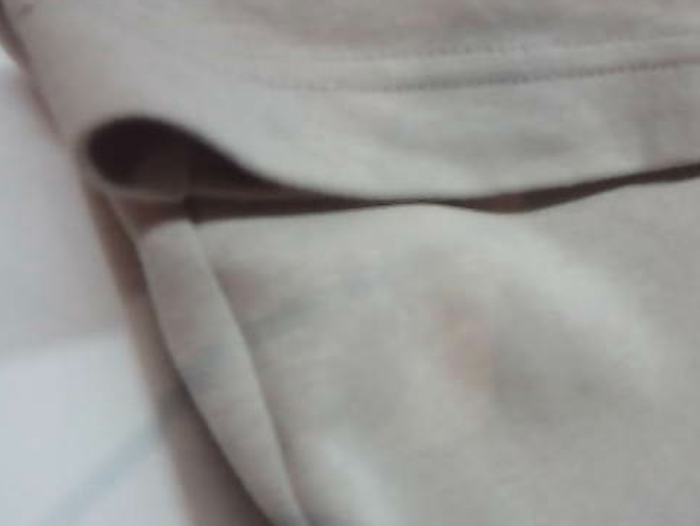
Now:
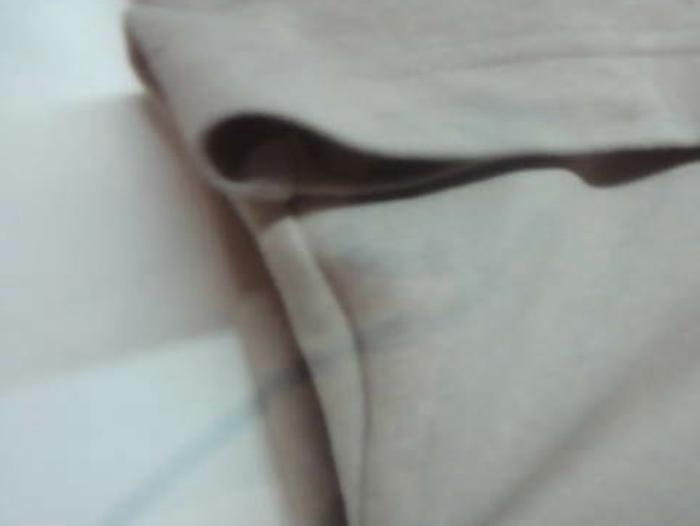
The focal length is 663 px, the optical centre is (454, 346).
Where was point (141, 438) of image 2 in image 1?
out of view
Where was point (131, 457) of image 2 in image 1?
out of view
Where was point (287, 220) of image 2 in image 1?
moved
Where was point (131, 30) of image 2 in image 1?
out of view
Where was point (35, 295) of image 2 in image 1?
out of view
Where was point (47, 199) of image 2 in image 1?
out of view
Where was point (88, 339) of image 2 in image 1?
out of view
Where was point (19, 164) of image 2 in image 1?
out of view
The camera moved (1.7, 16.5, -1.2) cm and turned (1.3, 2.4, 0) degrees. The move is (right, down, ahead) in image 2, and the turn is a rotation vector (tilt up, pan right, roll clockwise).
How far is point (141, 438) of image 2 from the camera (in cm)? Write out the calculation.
In image 1: out of view, so can't triangulate
Depth ≈ 11.8 cm
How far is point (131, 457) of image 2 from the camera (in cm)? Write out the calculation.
In image 1: out of view, so can't triangulate
Depth ≈ 11.7 cm
